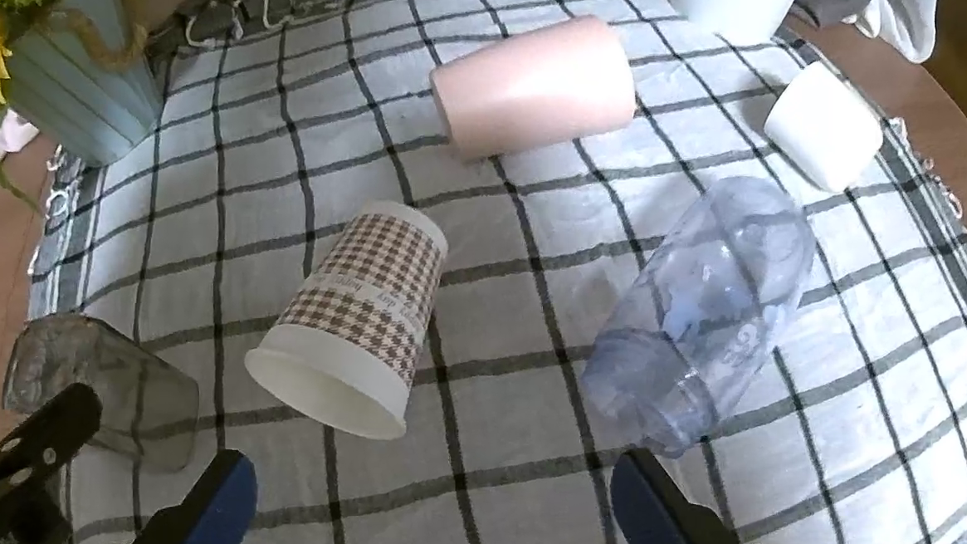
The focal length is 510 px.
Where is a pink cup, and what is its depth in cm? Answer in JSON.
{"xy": [551, 84], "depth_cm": 24.9}
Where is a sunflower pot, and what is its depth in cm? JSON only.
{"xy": [100, 106], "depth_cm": 31.7}
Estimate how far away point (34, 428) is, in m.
0.11
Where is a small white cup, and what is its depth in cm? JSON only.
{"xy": [819, 121], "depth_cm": 22.2}
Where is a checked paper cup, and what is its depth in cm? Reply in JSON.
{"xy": [339, 354], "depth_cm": 18.4}
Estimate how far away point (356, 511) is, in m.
0.22
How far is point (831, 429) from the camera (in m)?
0.20
